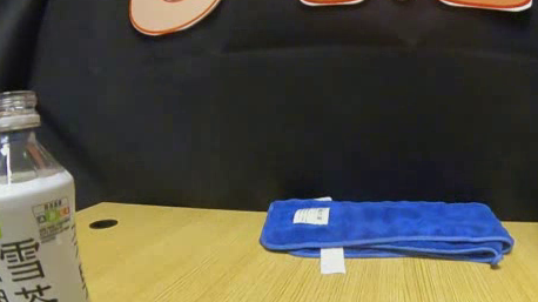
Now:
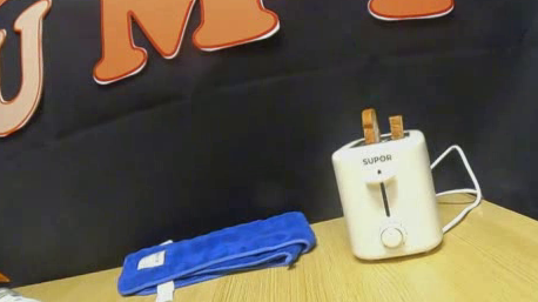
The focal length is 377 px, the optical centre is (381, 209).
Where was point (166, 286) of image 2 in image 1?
[333, 252]
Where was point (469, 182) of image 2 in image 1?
out of view
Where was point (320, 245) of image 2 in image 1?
[516, 248]
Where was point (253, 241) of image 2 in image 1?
[444, 225]
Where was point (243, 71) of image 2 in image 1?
[477, 37]
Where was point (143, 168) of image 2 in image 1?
[330, 111]
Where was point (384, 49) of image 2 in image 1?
out of view
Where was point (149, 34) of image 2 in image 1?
out of view
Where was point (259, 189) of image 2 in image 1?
[457, 169]
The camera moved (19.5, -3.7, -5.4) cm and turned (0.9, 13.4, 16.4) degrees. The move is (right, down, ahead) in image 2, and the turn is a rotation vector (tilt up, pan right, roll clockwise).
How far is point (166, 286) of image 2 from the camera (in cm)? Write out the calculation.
Same point in image 1: (333, 252)
Lens distortion: too large to triangulate
Estimated depth ~ 54.5 cm
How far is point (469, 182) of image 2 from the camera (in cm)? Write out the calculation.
Same point in image 1: out of view, so can't triangulate
Estimated depth ~ 78.4 cm
